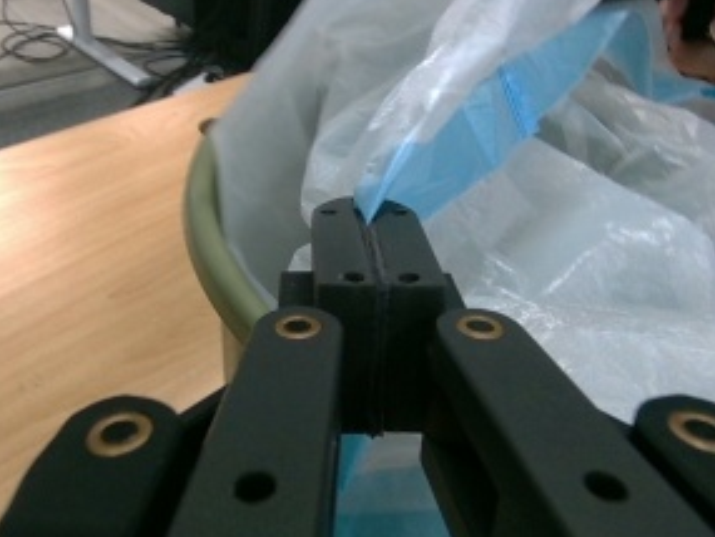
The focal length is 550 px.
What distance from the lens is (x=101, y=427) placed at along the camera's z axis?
59 mm

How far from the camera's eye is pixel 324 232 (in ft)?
0.331

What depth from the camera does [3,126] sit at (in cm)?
151.2

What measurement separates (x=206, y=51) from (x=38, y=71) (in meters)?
0.586

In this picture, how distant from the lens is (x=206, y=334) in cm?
37.3

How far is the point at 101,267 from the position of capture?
39.5 centimetres

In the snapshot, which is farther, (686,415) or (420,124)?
(420,124)

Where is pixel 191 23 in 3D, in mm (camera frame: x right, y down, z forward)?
(-603, -890, 1929)

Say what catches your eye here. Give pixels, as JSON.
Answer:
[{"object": "blue band", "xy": [480, 131]}]

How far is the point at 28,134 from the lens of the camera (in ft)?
4.969

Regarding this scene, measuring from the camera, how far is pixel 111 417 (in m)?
0.060

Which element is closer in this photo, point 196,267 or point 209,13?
point 196,267

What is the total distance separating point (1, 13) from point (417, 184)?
2.521 meters

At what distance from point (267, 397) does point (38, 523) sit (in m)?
0.025

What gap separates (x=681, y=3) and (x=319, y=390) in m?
0.294

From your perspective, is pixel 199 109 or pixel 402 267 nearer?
pixel 402 267

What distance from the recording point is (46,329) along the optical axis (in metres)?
0.345

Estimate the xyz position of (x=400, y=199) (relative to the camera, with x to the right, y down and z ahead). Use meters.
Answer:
(0.009, -0.016, 0.123)
